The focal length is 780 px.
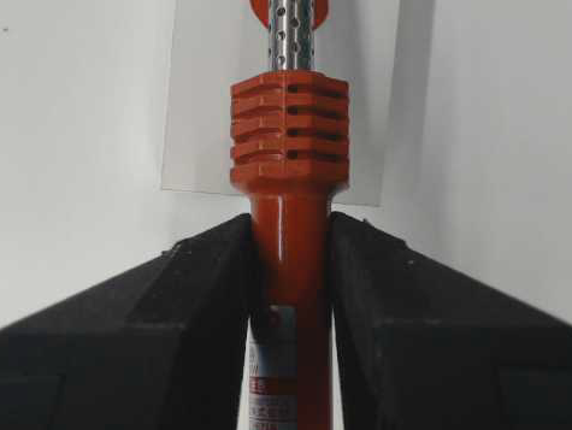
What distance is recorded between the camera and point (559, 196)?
8.93 inches

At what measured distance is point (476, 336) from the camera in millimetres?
81

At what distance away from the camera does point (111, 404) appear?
0.237ft

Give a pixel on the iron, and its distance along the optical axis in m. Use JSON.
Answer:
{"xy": [288, 146], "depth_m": 0.149}

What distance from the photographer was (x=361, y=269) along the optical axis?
0.365 ft

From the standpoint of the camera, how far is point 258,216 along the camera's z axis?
153mm

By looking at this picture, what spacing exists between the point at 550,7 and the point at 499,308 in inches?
6.11

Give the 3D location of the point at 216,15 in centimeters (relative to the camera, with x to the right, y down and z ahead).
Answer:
(-1.7, -5.0, 19.4)

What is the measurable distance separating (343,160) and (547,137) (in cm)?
9.5

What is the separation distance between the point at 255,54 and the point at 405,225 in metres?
0.067

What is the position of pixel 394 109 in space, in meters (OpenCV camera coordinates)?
(0.030, -0.030, 0.219)

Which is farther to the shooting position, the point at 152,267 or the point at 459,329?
the point at 152,267

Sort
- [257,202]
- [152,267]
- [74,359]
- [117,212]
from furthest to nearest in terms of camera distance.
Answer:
[117,212] > [257,202] > [152,267] > [74,359]

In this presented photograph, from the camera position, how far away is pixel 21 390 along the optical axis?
0.073 metres

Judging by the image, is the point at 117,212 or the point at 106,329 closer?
the point at 106,329

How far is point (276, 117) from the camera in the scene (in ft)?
0.494

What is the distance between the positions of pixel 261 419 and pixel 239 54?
0.091m

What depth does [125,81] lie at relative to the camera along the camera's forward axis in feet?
0.687
